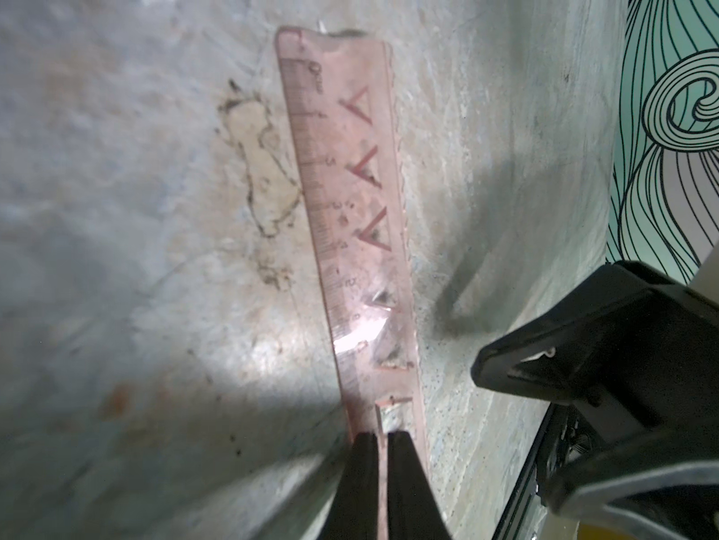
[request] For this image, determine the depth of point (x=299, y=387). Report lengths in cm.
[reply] 7.9 cm
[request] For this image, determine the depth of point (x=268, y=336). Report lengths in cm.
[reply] 7.2 cm
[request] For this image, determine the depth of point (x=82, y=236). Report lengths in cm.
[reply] 4.9 cm
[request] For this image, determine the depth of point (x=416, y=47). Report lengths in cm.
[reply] 9.6 cm
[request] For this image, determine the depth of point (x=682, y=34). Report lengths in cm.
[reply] 36.3 cm
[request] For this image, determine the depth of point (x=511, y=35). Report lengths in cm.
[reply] 14.3 cm
